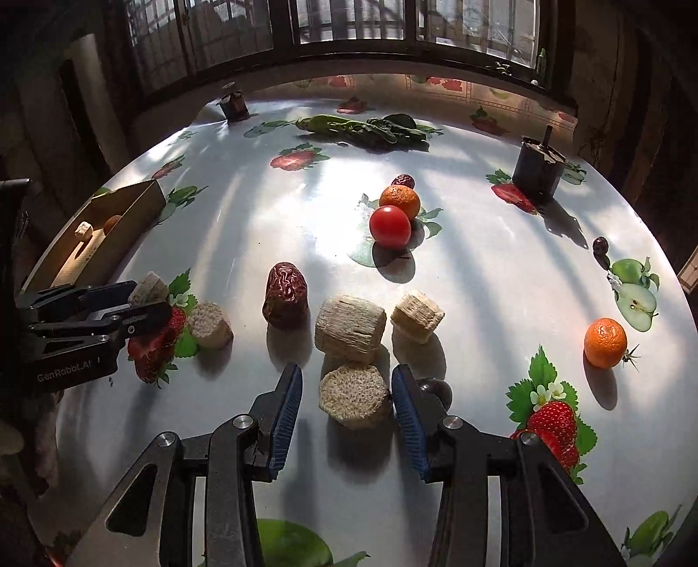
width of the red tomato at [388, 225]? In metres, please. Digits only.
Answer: 0.029
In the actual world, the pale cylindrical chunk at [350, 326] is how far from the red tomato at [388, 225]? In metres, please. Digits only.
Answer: 0.085
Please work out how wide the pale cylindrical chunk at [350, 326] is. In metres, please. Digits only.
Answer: 0.032
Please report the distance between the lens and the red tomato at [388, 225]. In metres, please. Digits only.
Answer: 0.173
